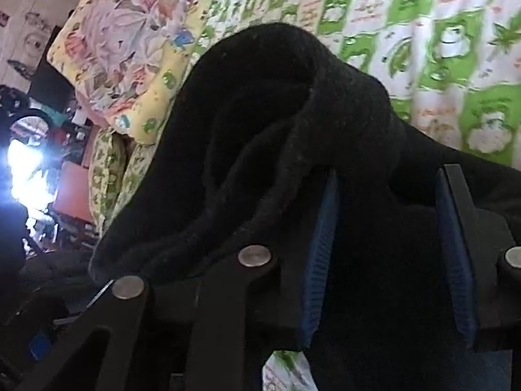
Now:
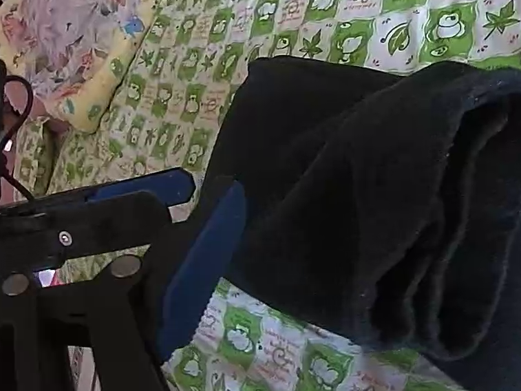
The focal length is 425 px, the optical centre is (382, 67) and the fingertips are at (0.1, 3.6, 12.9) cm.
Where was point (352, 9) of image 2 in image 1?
[359, 21]
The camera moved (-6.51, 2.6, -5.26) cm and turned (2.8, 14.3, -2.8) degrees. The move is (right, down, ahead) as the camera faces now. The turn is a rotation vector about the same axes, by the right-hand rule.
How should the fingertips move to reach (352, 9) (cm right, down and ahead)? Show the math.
Same point in image 1: (359, 21)
Lens distortion: small
Corrected for the turn = (359, 21) rotated by (-2.8, -14.3, 2.8) degrees = (251, 37)
Disparity in x = 251 - 352 = -101 px
Pixels from centre = 251 - 382 = -131 px
Depth = (focal length · move right - pixels from centre · move ahead) / disparity = (425 · (-6.51) - (-131) · (-5.26)) / (-101) = (-2766.75 - 689.06) / (-101) = -3455.81 / (-101) = 34.2 cm
Right of the camera = (x - centre x) · depth / focal length = (352 - 382) · 34.2 / 425 = -2.4 cm
Down from the camera = (y - centre y) · depth / focal length = (9 - 67) · 34.2 / 425 = -4.7 cm
From the fingertips = (right, down, depth) - fingertips = (-2.4, -4.7, 34.2) - (0.1, 3.6, 12.9) = (-2.5, -8.3, 21.3) cm
Between the fingers? no
